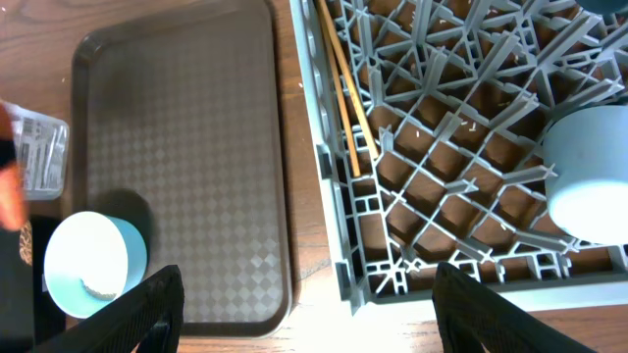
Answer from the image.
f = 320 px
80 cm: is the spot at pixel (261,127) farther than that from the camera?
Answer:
No.
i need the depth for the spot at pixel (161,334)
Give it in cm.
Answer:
8.8
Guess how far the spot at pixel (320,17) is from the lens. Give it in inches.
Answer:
13.6
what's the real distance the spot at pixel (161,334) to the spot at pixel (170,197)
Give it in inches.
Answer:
13.5
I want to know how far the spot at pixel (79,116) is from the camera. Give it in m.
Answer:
0.444
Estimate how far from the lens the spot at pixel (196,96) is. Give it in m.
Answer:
0.406
